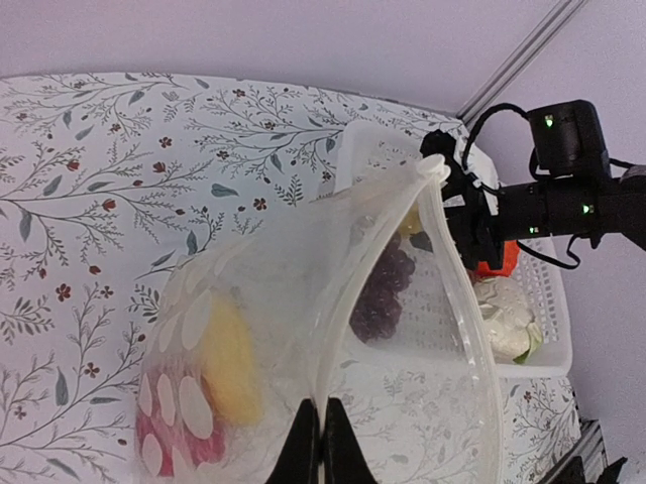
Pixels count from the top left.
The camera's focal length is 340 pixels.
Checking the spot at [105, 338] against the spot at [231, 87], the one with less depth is the spot at [105, 338].
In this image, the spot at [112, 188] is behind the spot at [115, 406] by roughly 88 millimetres.
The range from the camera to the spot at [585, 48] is 450 millimetres.
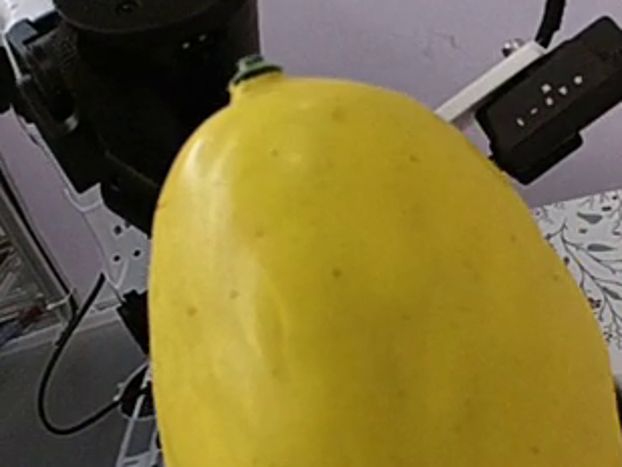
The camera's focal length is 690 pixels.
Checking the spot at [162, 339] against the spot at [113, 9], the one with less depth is the spot at [162, 339].
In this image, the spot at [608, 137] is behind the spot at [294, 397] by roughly 710 millimetres.
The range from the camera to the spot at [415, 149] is 71 millimetres.
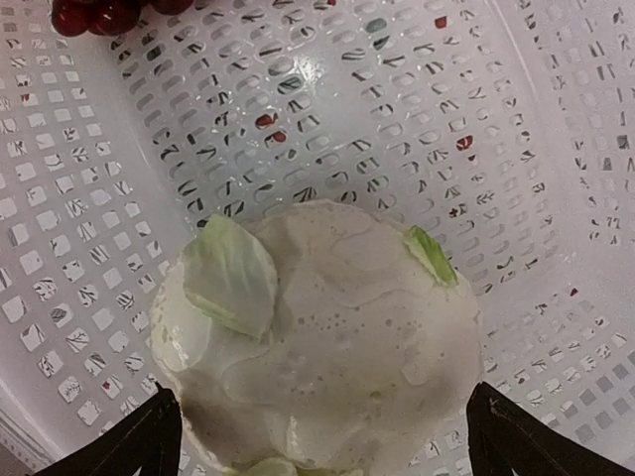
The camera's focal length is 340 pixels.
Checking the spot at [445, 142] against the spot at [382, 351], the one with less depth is the spot at [382, 351].
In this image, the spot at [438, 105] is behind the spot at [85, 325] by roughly 47 millimetres.
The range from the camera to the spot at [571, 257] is 152 millimetres.
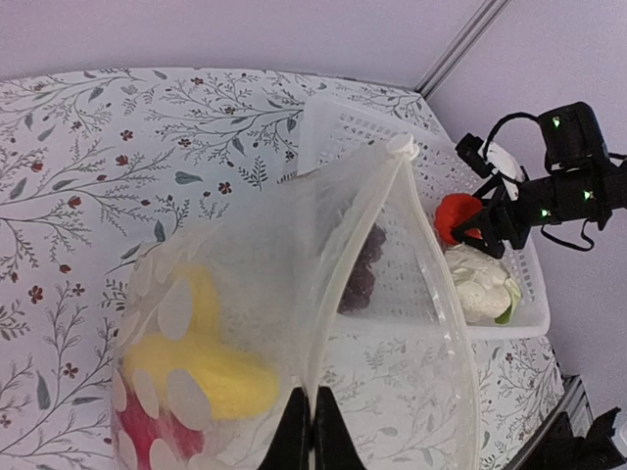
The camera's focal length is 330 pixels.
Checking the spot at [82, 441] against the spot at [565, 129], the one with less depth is the spot at [82, 441].
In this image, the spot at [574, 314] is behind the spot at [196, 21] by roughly 94 millimetres.
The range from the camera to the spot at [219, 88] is 445 millimetres.
